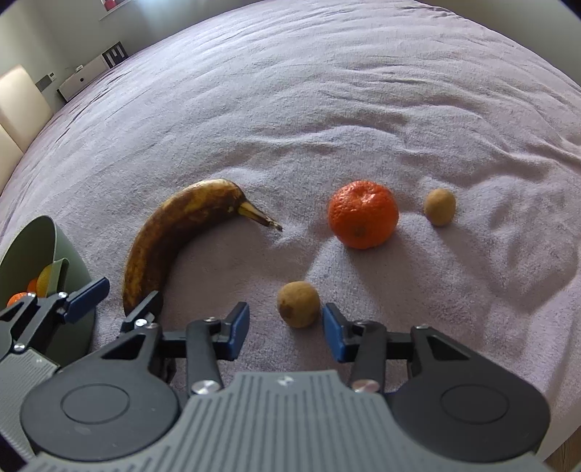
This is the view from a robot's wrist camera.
How far is point (73,231) from where the picture was taken?
A: 73 millimeters
B: 302 millimeters
C: 613 millimeters
D: 149 millimeters
Answer:
B
How far is point (247,170) from where the picture was taken?
A: 179 millimeters
B: 514 millimeters
C: 362 millimeters
D: 255 millimeters
Answer:
D
How far is point (106,63) from where the picture was taken?
A: 1258 millimeters
B: 4324 millimeters
C: 1898 millimeters
D: 2865 millimeters
Answer:
A
How far is point (499,123) from where the picture was taken?
A: 212 millimeters
B: 327 millimeters
Answer:
A
How far is point (242,207) from where the picture was taken?
A: 212 millimeters
B: 114 millimeters
C: 727 millimeters
D: 392 millimeters
Answer:
A
How far is point (435,338) from where the picture was taken?
A: 77 millimeters
B: 126 millimeters
Answer:
A
Estimate the camera's range to point (207,81).
A: 417 millimeters
B: 915 millimeters
C: 4404 millimeters
D: 2008 millimeters
Answer:
A
I'm wondering how far point (499,123) is from point (242,207).
A: 177 millimeters
B: 293 millimeters
Answer:
B
